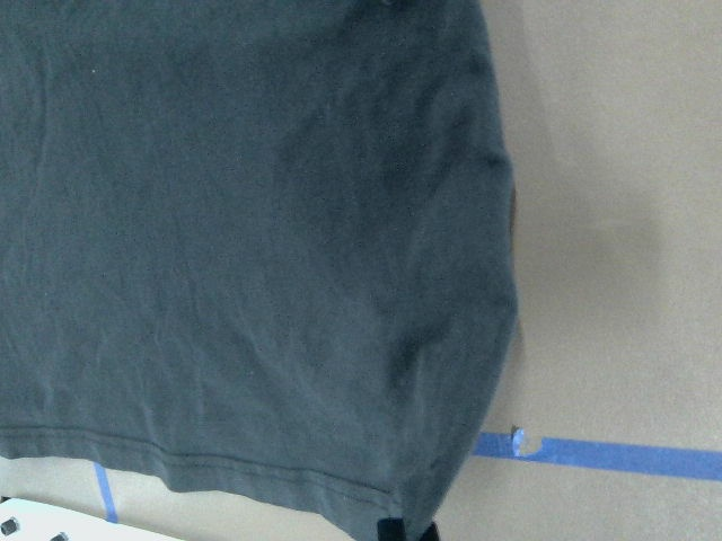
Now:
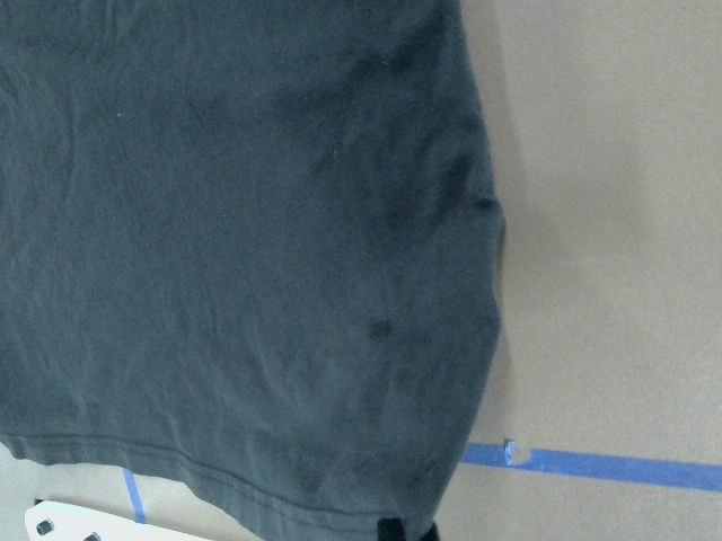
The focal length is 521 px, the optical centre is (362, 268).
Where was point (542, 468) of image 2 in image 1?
[553, 460]
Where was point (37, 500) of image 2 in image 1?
[4, 498]
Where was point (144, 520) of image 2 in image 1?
[117, 519]
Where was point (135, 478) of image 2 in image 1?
[108, 474]
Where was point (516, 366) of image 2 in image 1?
[526, 345]
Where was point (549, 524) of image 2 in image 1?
[561, 523]
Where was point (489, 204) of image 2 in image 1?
[498, 160]
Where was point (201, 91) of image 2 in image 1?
[182, 42]
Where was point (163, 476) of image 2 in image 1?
[135, 470]
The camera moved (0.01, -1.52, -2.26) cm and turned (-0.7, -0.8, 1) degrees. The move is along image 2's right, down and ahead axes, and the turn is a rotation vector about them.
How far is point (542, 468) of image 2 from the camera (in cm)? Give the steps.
Same point in image 1: (553, 460)
Lens distortion: small
With the camera's turn undone = (553, 460) rotated by (0.7, 0.8, -1) degrees = (564, 450)
Parallax in x = 564 − 542 = 22 px
Pixels from centre = 564 − 362 = 202 px
Depth = (focal length × move right − pixels from centre × move ahead) ÷ parallax = (521 × 0.01 − 202 × (-2.26)) ÷ 22 = (5.21 − (-456.52)) ÷ 22 = 461.73 ÷ 22 = 21.0 cm
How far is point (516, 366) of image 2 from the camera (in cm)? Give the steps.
Same point in image 1: (526, 345)
Lens distortion: small
With the camera's turn undone = (526, 345) rotated by (0.7, 0.8, -1) degrees = (535, 336)
Parallax in y = 336 − 366 = -30 px
Pixels from centre = 336 − 268 = 68 px
Depth = (focal length × move down − pixels from centre × move ahead) ÷ parallax = (521 × (-1.52) − 68 × (-2.26)) ÷ (-30) = (-791.92 − (-153.68)) ÷ (-30) = -638.24 ÷ (-30) = 21.3 cm
